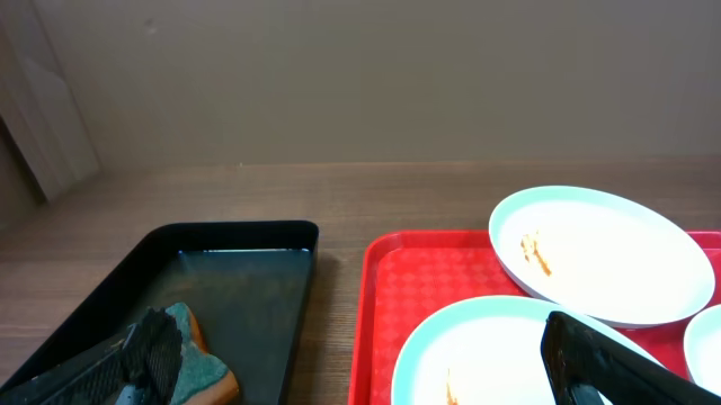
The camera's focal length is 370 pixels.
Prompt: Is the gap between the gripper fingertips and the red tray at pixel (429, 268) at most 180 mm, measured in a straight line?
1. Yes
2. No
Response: 2.

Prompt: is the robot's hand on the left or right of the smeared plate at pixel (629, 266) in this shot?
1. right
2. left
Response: 2.

